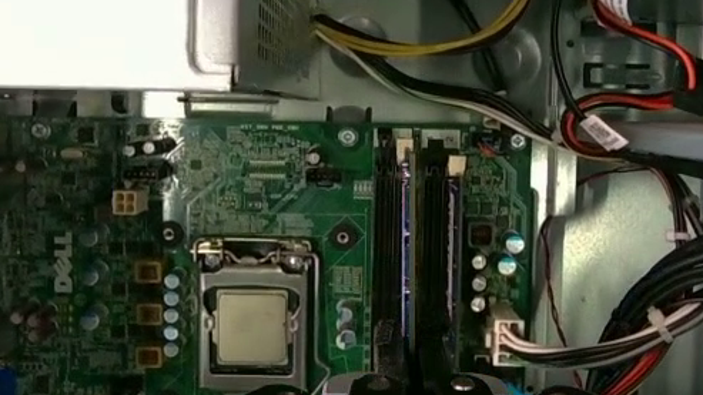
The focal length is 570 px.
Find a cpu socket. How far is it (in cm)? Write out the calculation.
Location: (257, 284)
Opposite edges: (203, 315), (314, 315)
Span in the image = 314 - 203 = 111 px
Real span ≈ 4.7 cm
Depth = focal length · real span / span in the image = 570 · 4.7 / 111 = 24.1 cm
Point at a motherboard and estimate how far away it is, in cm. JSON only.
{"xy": [168, 267], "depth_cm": 24.3}
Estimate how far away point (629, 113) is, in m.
0.198
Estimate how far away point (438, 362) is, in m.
0.120
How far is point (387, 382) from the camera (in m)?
0.107
